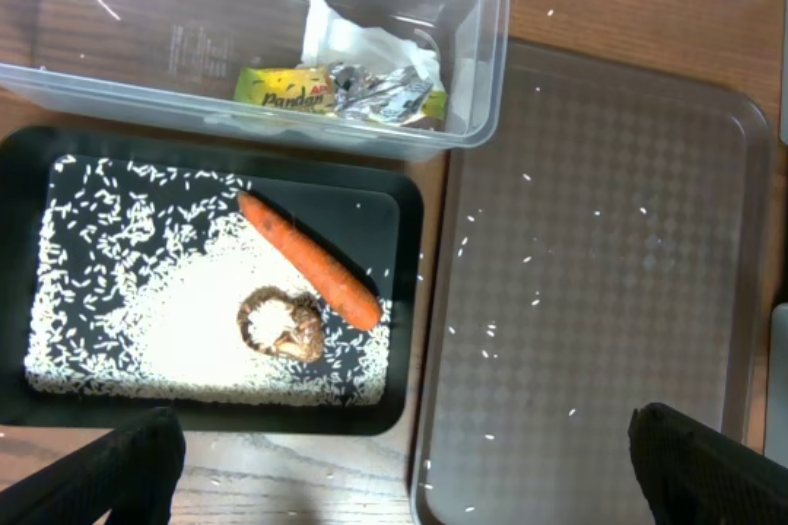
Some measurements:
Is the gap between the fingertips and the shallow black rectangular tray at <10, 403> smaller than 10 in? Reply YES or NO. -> NO
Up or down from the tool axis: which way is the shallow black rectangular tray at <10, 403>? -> down
